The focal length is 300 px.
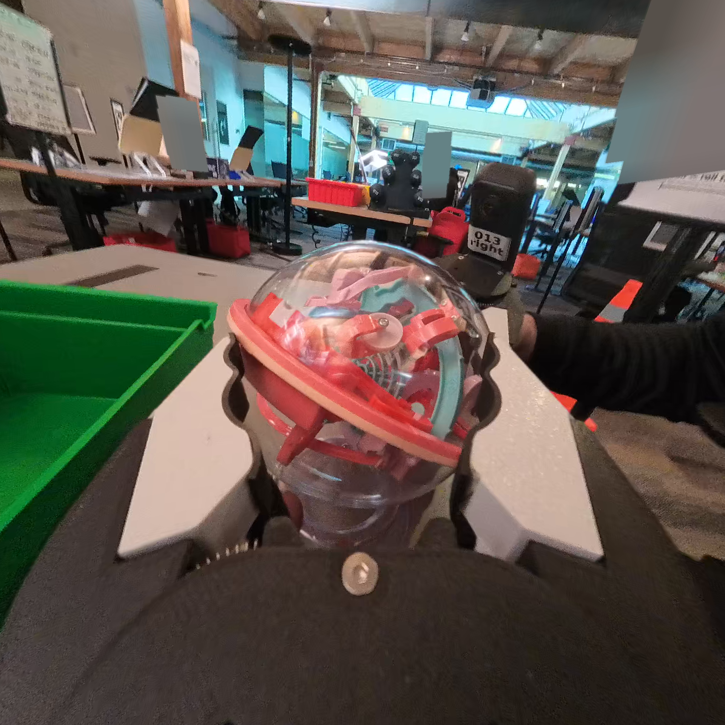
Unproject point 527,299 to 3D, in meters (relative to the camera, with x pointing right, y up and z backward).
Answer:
(1.882, 0.716, -3.466)

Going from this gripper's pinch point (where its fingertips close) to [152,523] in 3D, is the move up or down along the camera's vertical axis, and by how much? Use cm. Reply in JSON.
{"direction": "down", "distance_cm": 4.7}

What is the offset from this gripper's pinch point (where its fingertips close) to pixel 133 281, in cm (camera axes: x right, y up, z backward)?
(-39.8, 12.6, -37.7)

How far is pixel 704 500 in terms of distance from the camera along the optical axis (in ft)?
4.025

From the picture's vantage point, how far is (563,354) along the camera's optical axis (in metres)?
0.350

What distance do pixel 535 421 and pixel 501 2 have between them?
454.2 centimetres

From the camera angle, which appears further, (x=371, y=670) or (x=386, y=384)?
(x=386, y=384)

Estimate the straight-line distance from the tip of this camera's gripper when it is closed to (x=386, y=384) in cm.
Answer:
4.0

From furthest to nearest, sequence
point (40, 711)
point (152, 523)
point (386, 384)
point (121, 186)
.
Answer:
1. point (121, 186)
2. point (386, 384)
3. point (152, 523)
4. point (40, 711)

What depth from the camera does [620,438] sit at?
1.514 metres

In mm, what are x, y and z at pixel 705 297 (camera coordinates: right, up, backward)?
(2847, 538, -2527)

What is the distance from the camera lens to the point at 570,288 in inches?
89.26

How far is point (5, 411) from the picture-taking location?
25.2cm

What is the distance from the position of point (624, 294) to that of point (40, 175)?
3.178 metres

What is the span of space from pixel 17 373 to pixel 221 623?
1.157 feet

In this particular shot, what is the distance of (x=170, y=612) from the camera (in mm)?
45

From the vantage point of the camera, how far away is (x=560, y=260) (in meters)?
2.720

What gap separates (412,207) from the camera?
166.1 centimetres

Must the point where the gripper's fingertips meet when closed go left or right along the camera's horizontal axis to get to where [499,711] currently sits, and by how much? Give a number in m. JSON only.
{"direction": "right", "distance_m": 0.016}

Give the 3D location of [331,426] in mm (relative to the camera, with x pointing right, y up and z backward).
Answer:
(-13, -27, -127)

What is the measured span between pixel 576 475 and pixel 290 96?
13.306ft

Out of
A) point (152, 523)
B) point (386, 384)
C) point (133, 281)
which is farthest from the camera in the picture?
point (133, 281)

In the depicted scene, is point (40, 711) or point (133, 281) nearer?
point (40, 711)

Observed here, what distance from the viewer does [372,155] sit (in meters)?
3.070

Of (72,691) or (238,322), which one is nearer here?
(72,691)

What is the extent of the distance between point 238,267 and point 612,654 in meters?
0.753

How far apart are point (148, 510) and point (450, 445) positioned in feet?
0.292
